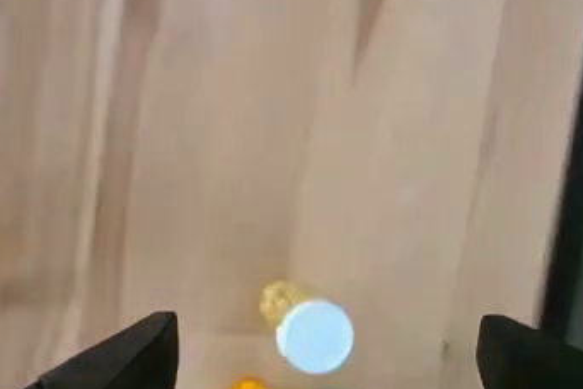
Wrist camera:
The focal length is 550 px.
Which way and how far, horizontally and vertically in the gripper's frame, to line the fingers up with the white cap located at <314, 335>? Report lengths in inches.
0.1 inches to the left, then 1.7 inches down
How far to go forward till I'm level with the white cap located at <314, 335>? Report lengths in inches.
About 3.2 inches
